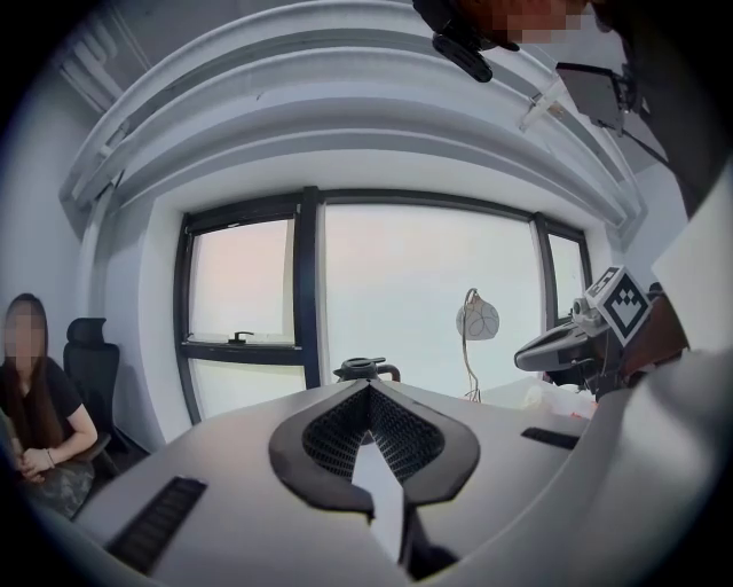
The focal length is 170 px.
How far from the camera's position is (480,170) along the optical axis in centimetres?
67.5

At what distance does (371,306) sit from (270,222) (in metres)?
0.736

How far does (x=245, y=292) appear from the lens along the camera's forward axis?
2.826 feet

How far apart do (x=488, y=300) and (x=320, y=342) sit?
1.009m

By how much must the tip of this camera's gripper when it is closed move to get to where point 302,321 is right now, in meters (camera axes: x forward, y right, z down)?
(0.690, -0.308, 0.067)

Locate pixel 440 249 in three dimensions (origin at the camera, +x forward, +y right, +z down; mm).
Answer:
(942, 434, -274)

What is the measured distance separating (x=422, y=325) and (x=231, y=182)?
127.5cm

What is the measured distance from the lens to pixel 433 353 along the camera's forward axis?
908 mm

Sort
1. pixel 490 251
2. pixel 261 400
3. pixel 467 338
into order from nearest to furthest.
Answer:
pixel 467 338, pixel 261 400, pixel 490 251

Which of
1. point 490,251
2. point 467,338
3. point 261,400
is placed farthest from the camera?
point 490,251

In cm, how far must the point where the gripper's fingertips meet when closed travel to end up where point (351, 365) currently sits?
33.1

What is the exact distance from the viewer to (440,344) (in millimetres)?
912

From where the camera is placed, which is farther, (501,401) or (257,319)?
(257,319)

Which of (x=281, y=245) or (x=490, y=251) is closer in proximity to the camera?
(x=281, y=245)

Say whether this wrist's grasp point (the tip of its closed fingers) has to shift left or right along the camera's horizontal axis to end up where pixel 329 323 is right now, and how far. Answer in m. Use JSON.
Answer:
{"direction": "left", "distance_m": 0.199}

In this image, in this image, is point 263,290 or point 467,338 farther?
point 263,290

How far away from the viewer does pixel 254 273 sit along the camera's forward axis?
0.863 metres

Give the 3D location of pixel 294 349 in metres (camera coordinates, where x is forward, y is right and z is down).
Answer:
(0.810, -0.351, 0.263)

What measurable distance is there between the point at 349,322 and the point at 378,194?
73.8cm

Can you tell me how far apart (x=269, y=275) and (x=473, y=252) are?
47.13 inches

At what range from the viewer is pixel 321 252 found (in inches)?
34.69

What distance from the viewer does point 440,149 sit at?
643mm

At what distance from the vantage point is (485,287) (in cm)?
94.5

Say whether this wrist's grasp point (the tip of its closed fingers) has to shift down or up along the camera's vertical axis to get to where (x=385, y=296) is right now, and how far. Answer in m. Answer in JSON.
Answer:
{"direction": "up", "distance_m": 0.054}

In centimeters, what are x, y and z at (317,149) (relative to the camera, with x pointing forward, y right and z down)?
(60.0, -20.4, -63.1)

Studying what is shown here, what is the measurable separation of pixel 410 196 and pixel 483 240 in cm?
54.8

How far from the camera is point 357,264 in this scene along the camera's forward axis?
3.000 ft
